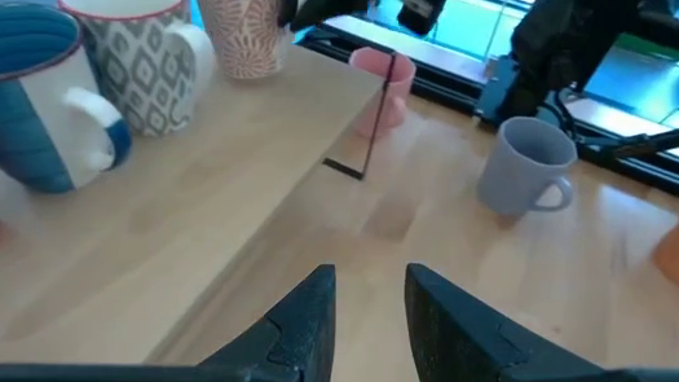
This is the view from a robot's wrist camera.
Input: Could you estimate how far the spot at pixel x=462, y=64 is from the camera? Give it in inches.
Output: 30 in.
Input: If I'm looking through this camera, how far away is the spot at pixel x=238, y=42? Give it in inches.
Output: 14 in.
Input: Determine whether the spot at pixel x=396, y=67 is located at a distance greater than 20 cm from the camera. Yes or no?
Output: Yes.
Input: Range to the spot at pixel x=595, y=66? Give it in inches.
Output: 41 in.
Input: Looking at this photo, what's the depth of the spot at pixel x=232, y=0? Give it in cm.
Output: 33 cm.
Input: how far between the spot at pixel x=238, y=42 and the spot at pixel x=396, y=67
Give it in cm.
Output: 28 cm.
